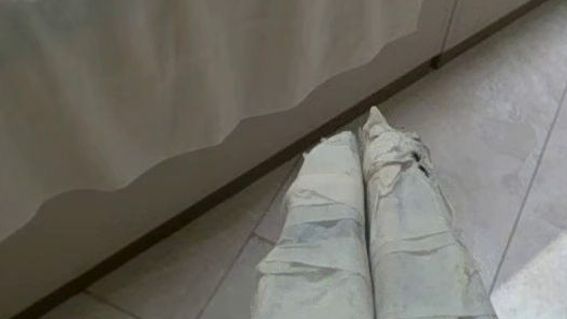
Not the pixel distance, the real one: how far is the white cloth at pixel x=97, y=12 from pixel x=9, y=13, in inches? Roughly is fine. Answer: Roughly 3 in.
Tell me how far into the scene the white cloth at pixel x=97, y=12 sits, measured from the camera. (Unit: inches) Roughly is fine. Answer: It's roughly 25 in from the lens.
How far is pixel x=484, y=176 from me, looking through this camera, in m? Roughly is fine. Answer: Pixel x=484, y=176 sits about 1.09 m away.
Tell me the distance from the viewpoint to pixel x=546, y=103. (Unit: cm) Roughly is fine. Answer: Maybe 120 cm.
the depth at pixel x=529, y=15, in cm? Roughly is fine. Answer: The camera is 134 cm from pixel x=529, y=15.
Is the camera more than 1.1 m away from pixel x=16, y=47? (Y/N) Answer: N
